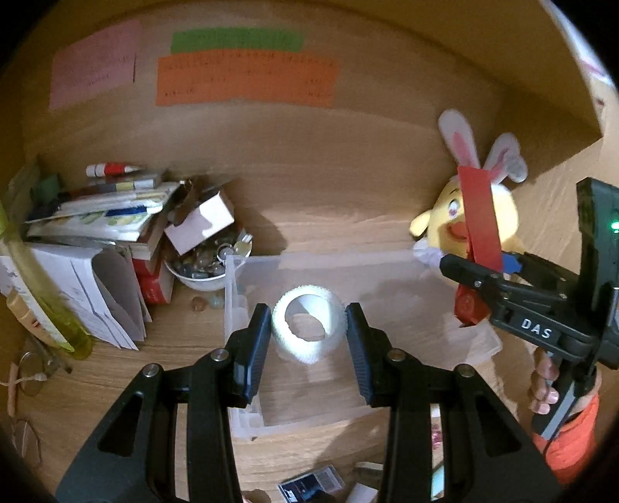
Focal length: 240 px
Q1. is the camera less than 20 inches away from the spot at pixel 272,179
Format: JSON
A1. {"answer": true}

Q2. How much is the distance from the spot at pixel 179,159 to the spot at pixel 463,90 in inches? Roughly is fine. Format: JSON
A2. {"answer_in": 17}

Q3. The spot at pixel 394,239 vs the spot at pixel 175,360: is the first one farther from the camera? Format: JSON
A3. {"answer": true}

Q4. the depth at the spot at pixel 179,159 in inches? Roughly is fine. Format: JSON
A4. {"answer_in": 9}

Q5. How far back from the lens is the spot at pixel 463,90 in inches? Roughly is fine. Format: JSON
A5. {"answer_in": 10}

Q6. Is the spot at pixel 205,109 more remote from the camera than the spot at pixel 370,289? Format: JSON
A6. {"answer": false}

